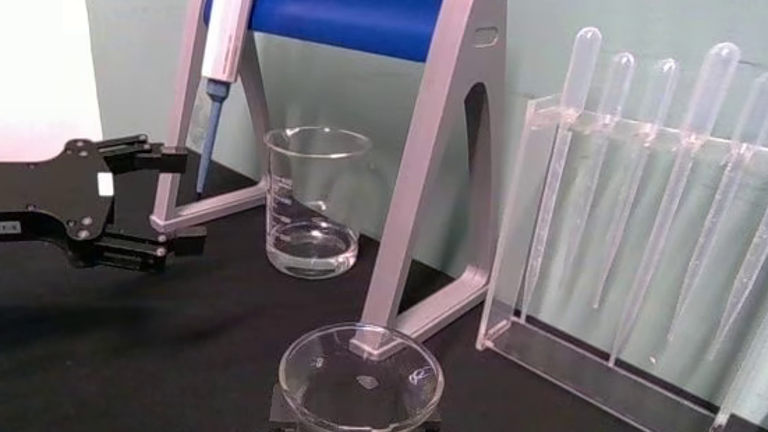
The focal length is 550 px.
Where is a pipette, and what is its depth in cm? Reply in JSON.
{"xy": [586, 48], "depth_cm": 31.9}
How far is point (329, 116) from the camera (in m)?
0.579
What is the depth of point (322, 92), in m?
0.575
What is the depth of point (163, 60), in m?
0.795
